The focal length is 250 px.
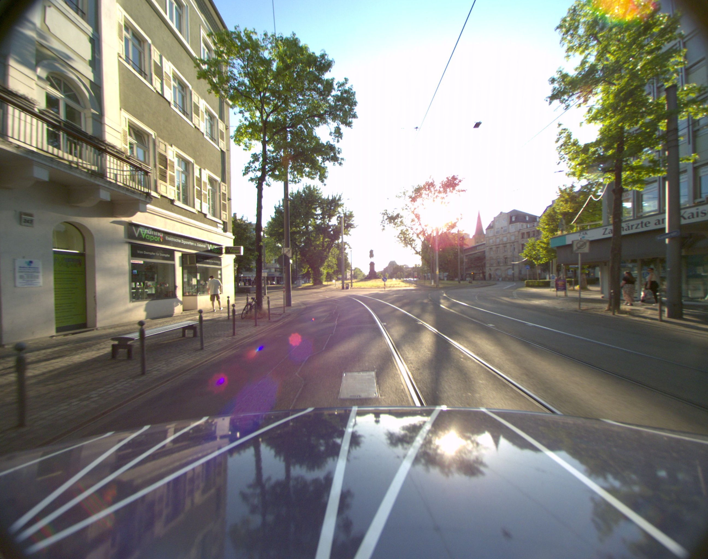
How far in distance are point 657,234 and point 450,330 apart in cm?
1011

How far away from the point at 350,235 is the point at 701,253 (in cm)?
5003

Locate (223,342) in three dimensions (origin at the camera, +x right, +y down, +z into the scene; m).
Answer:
(-3.73, 1.71, 7.04)

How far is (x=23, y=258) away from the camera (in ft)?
20.5

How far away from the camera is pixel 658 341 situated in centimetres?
710

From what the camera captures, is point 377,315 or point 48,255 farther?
point 377,315

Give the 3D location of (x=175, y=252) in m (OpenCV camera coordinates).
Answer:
(-8.17, -1.36, 11.26)

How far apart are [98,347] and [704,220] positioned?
1964cm

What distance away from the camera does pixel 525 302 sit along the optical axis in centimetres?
1952

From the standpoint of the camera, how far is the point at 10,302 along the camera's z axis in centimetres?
601

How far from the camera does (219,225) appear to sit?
15.0 metres

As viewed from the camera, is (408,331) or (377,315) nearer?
(408,331)

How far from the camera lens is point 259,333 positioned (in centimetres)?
837

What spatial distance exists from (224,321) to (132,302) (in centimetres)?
325

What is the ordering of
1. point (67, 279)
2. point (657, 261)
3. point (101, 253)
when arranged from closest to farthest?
point (67, 279) → point (101, 253) → point (657, 261)

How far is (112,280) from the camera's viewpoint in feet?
27.7

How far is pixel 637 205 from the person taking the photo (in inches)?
535

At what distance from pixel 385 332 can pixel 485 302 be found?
552 inches

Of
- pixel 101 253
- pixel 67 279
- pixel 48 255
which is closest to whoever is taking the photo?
pixel 48 255

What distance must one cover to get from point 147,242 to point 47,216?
3046 mm

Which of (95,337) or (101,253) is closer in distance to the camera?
(95,337)

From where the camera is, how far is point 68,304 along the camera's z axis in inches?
293

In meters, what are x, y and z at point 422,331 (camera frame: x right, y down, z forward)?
(2.21, 1.64, 8.25)
